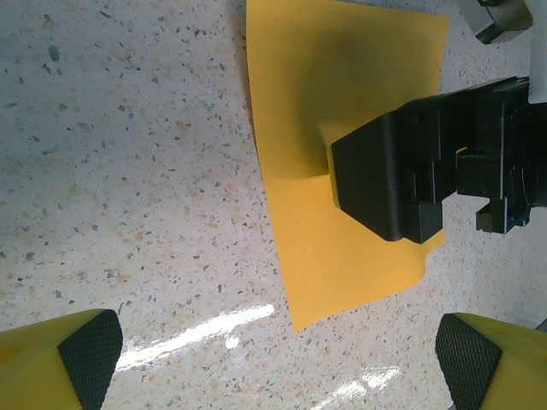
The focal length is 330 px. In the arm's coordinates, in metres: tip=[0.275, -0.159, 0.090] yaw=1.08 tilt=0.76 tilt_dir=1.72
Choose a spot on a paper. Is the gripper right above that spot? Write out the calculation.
Paper: pixel (333, 64)
Where the gripper would land: (175, 269)
Offset right in the image ≈ 0.101 m
Offset up in the image ≈ 0.118 m
Image right, in the arm's axes = (cos(yaw), sin(yaw)) = (cos(1.08), sin(1.08)) = (0.471, 0.882)
Image up, in the arm's axes = (-sin(yaw), cos(yaw)) = (-0.882, 0.471)
Move = offset right × image right + offset up × image up = 0.101 × (0.471, 0.882) + 0.118 × (-0.882, 0.471) = (-0.057, 0.145) m
Goal = tip + move = (0.275, -0.159) + (-0.057, 0.145) = (0.218, -0.014) m
Length of the move = √((-0.057)² + 0.145²) = 0.156 m
Lined up (within 0.02 m)? 0.156 ≥ 0.02, so no
